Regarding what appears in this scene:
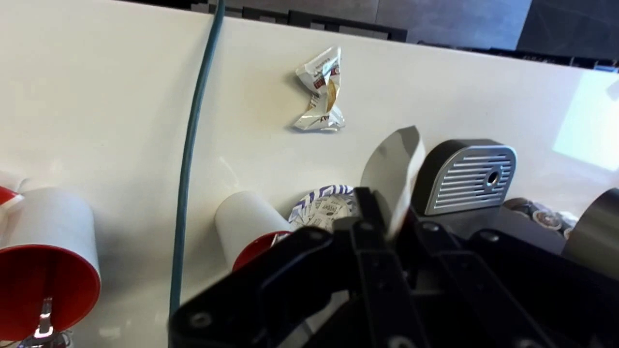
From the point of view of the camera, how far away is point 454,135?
1.901 feet

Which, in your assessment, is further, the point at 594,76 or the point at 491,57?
the point at 594,76

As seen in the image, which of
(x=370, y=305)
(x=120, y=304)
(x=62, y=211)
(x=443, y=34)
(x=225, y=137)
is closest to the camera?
(x=370, y=305)

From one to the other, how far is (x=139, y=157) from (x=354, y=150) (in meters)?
0.273

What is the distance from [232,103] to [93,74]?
0.131m

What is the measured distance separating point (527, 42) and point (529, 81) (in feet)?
5.347

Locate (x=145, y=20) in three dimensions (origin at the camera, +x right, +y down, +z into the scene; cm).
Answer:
(-15.2, -14.2, 32.4)

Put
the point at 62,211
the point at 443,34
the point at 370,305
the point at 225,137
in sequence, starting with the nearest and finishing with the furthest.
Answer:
1. the point at 370,305
2. the point at 62,211
3. the point at 225,137
4. the point at 443,34

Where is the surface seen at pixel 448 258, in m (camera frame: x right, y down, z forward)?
(0.038, 0.024, 0.100)

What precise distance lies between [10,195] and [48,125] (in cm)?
7.0

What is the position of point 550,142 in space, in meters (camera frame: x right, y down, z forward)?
(0.483, -0.068, 0.721)

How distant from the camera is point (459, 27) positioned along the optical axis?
1.661 metres

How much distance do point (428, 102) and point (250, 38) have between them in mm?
282

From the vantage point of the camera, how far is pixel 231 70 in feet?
1.235

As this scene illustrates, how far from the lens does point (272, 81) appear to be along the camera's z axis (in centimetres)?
40.2

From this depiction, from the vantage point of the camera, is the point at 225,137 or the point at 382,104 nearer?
the point at 225,137

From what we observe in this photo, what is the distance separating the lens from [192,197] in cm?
41.7

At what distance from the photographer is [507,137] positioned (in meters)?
0.648

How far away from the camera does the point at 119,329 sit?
0.446m

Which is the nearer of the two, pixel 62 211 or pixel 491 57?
pixel 62 211

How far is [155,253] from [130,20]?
0.843 feet

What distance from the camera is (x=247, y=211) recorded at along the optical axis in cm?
40.2

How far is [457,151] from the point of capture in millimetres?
545
